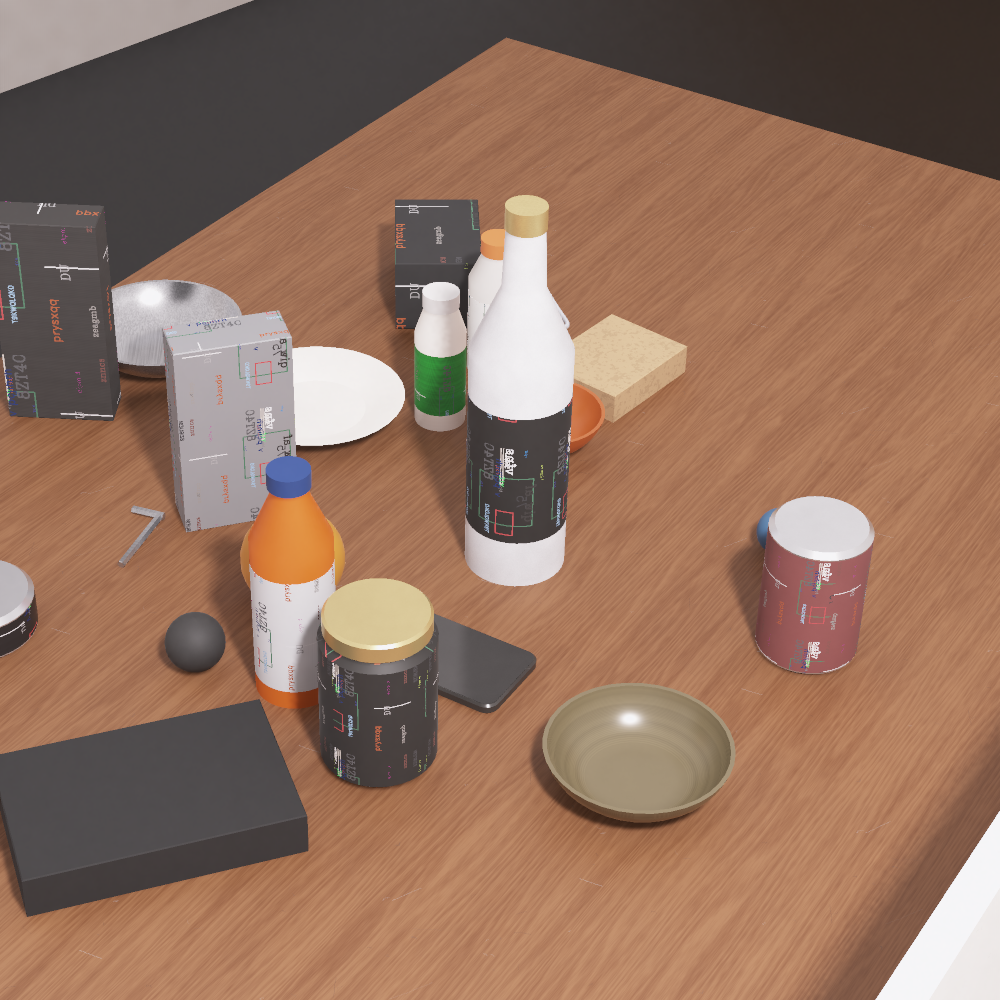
Input: Check: the spot at pixel (543,434) nearer than 12 ft to camera?
Output: yes
Input: Check: the jar at (378,682) nearer than 8.1 ft to camera?
Output: yes
Input: Check: the spot at pixel (52,862) nearer than 10 ft to camera?
Output: yes
Input: Check: the bottle at (289,584) nearer than 9 ft to camera?
Output: yes
Input: Check: the spot at pixel (823,148) nearer than 10 ft to camera?
Output: yes
Input: Check: the box at (148,806) nearer than 2 ft to camera?
Output: no
Input: Distance, the box at (148,806) to the jar at (378,682)?
Output: approximately 0.5 ft
